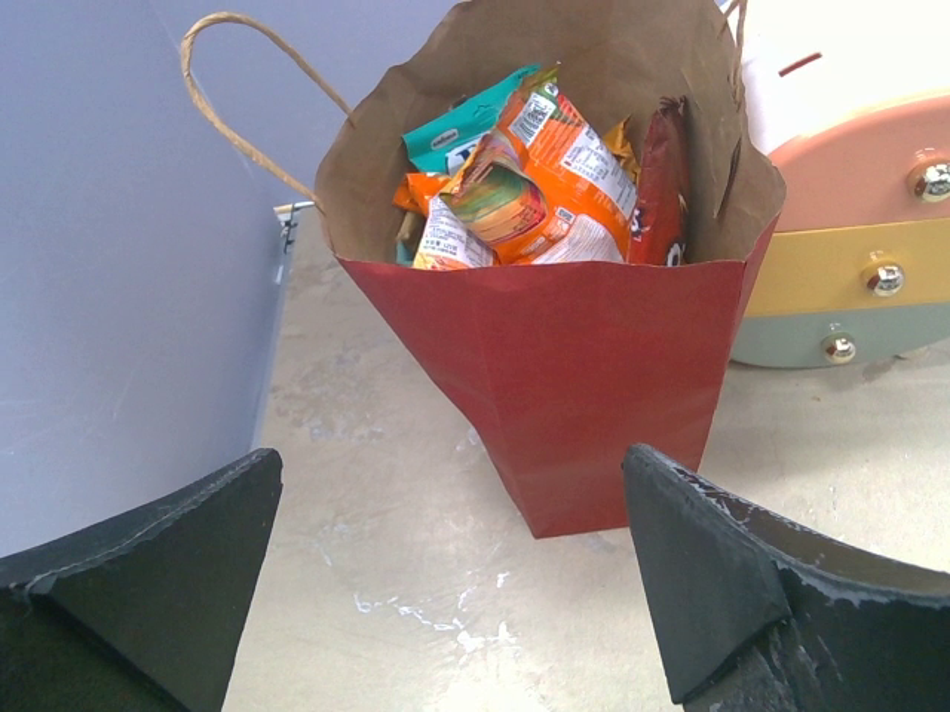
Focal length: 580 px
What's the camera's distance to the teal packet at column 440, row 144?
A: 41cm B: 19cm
A
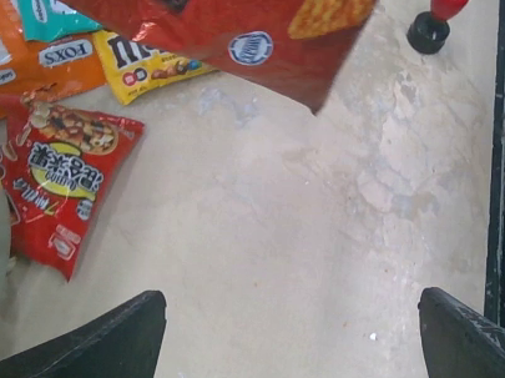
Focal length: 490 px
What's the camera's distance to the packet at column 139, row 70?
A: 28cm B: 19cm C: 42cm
C
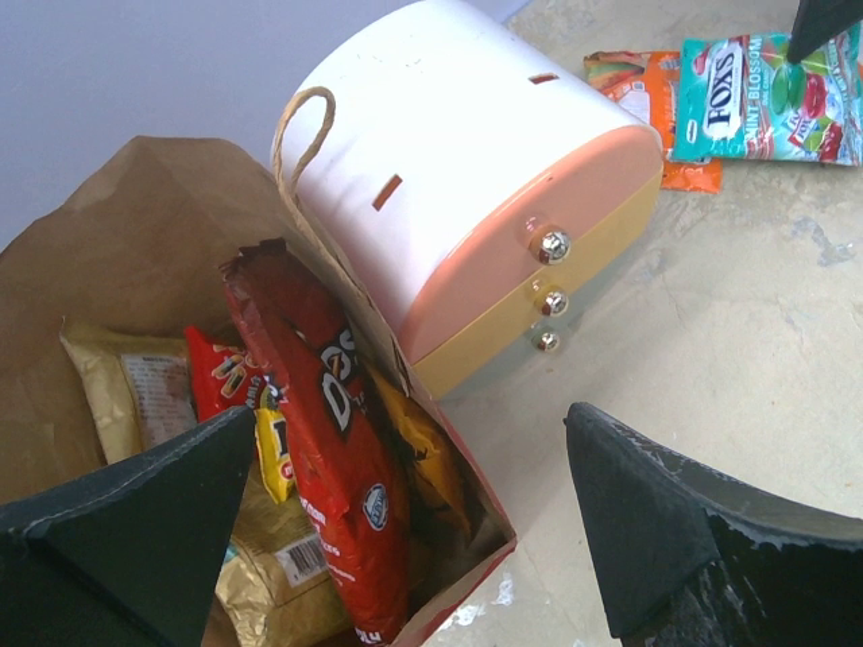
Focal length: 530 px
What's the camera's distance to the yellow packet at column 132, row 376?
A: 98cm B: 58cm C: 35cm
C
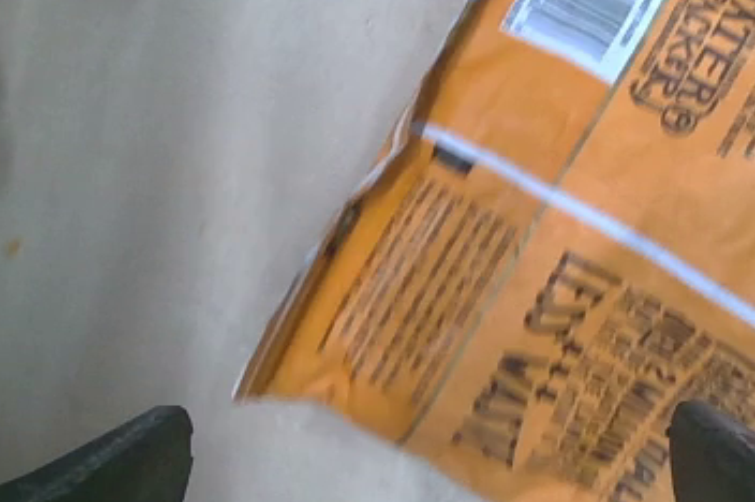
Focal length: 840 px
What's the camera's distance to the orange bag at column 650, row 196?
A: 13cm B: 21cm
B
